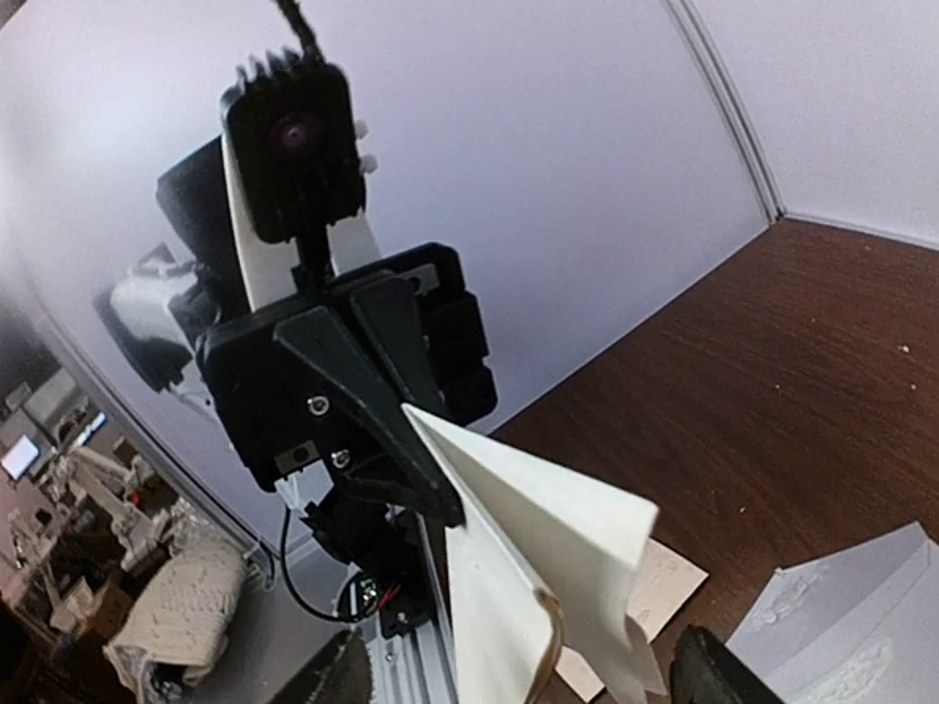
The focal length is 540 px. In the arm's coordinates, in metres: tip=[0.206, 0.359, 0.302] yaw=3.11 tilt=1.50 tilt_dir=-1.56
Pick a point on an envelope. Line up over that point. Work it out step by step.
Envelope: pixel (878, 638)
Where the gripper would land: (521, 662)
Gap right in the image ~ 0.108 m
Gap up in the image ~ 0.098 m
Image right, in the arm's axes = (cos(yaw), sin(yaw)) = (cos(3.11), sin(3.11)) = (-1.000, 0.032)
Image up, in the arm's axes = (-sin(yaw), cos(yaw)) = (-0.032, -1.000)
Move = gap right * image right + gap up * image up = 0.108 * (-1.000, 0.032) + 0.098 * (-0.032, -1.000) = (-0.111, -0.095) m
Goal = tip + move = (0.206, 0.359) + (-0.111, -0.095) = (0.095, 0.264) m
Distance to move = sqrt((-0.111)**2 + (-0.095)**2) = 0.146 m
Already lined up (within 0.02 m)? 0.146 >= 0.02, so no
